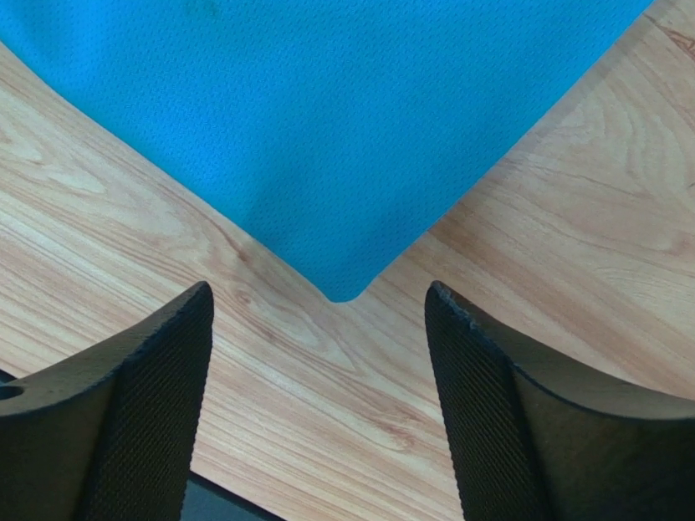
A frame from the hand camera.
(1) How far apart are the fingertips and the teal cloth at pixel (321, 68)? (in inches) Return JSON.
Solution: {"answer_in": 2.3}
